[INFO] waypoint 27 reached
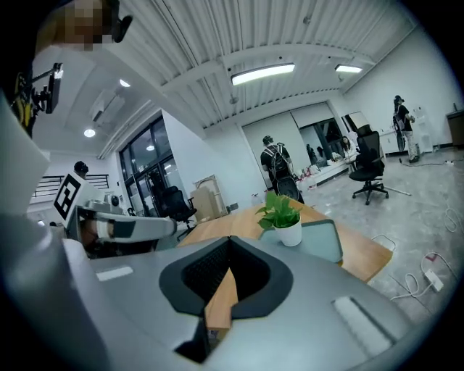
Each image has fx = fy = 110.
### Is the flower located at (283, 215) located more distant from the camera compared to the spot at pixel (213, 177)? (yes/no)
No

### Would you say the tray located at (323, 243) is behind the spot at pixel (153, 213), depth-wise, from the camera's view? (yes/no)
No

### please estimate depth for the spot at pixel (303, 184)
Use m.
2.50 m

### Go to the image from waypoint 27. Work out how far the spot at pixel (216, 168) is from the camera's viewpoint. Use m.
3.34 m

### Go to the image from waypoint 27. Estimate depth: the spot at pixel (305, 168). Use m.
3.07 m

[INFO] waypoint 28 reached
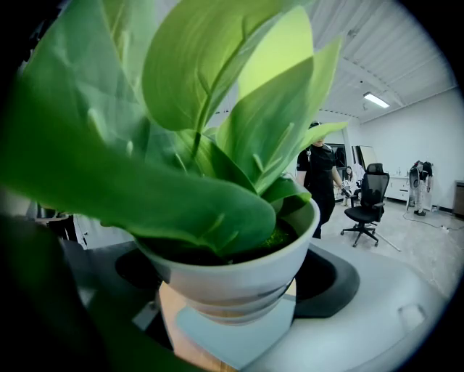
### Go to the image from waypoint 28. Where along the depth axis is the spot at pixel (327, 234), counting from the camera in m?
1.48 m

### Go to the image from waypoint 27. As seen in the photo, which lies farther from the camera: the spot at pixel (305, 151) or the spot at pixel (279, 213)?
The spot at pixel (305, 151)

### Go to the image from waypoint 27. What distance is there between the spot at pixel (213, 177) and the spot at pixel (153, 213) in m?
3.37 m

